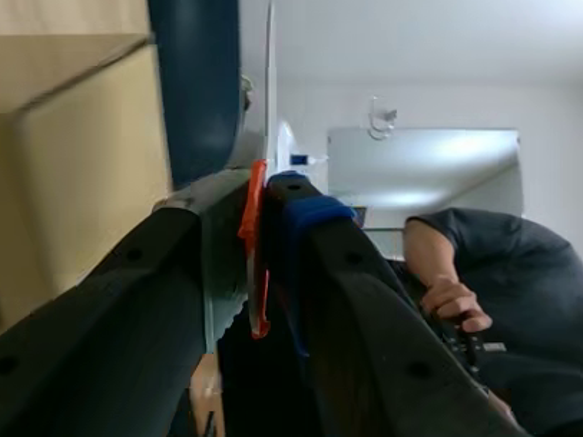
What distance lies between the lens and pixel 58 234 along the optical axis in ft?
0.48

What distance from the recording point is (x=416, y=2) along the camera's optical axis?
2.12 metres

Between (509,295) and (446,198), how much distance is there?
258.7 centimetres

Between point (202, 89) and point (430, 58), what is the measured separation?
2.21 m

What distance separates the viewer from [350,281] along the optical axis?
8.4 cm

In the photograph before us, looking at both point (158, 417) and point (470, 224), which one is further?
point (470, 224)

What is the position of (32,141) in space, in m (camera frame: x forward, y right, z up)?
(0.130, -0.060, 0.018)

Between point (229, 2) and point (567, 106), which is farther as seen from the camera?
point (567, 106)

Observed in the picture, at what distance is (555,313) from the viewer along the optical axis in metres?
1.01

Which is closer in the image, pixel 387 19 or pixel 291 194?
pixel 291 194

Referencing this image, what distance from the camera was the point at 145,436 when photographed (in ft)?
0.28

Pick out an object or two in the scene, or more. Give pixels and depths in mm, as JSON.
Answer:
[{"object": "person", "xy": [522, 284], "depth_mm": 1028}]

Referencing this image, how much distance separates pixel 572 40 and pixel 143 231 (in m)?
2.69

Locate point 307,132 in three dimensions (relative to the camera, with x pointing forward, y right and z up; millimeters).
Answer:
(2990, 86, 463)

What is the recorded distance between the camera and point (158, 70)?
22.83 inches

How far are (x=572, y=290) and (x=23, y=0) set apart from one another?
3.328 feet

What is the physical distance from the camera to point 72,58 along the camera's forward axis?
0.564 ft

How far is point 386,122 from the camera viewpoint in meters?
2.94
